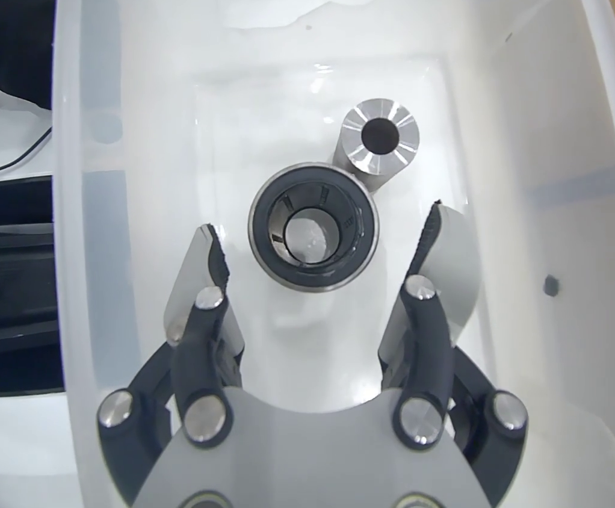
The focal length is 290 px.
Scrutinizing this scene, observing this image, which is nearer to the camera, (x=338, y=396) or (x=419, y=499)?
(x=419, y=499)

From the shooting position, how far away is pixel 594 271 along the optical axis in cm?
10.2

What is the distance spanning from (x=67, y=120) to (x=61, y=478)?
57.6 centimetres

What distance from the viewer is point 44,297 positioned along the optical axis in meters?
0.483

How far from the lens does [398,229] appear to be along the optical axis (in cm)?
18.2

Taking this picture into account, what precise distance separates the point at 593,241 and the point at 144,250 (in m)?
0.222

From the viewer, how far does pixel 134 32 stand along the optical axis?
5.03 inches

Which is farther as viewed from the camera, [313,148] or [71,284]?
[313,148]

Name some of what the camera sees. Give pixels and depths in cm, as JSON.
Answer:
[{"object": "bearing", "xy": [267, 241], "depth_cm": 11.2}, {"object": "bin", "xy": [522, 127], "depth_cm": 12.8}, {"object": "metal sleeve", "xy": [372, 158], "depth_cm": 13.0}]

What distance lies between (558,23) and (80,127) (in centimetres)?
18.1

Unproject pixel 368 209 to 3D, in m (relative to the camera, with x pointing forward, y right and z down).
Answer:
(0.110, 0.023, -0.017)

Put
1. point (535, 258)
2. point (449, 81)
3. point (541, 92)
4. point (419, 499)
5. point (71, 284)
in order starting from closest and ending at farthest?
point (419, 499)
point (71, 284)
point (541, 92)
point (535, 258)
point (449, 81)

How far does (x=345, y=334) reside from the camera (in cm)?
18.4

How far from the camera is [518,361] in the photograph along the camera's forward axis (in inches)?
6.37

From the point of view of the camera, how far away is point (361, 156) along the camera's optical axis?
0.427 ft

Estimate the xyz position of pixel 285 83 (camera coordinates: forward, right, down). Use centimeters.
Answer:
(18.0, -1.6, -11.2)

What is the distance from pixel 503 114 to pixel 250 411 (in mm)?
178

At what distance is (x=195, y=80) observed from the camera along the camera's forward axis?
180 mm
